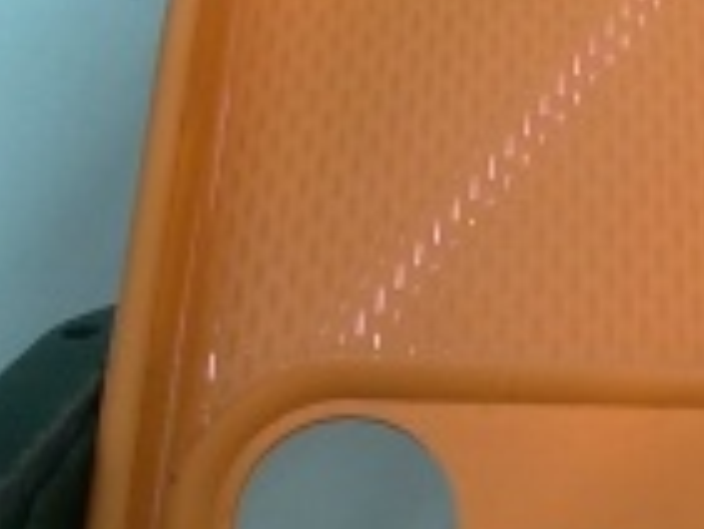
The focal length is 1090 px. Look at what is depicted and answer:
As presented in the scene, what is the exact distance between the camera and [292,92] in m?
0.088

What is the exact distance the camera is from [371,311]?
0.080 m

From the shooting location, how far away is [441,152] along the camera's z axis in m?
0.084

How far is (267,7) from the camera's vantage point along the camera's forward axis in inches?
3.57

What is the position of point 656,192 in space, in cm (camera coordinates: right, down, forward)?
(2.3, -0.6, 8.1)

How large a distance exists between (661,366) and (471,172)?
21 mm

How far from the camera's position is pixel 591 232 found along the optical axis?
0.265ft

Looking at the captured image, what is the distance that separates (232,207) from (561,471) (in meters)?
0.032

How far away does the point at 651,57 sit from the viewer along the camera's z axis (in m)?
0.085

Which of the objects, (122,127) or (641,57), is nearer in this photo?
(641,57)

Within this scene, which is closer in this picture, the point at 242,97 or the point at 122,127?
the point at 242,97

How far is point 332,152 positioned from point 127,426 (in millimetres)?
26

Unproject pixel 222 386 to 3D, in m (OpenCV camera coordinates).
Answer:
(-0.009, 0.009, 0.083)

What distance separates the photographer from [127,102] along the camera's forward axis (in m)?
0.194

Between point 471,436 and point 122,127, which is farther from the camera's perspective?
point 122,127

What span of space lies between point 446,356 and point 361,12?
0.030 meters

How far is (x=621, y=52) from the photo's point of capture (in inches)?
3.38

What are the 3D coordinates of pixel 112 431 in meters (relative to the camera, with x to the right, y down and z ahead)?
(-0.016, 0.012, 0.079)

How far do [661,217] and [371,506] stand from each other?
0.099 m

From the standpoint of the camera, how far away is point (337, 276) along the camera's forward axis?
0.082 m

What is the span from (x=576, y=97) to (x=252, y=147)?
0.026 meters
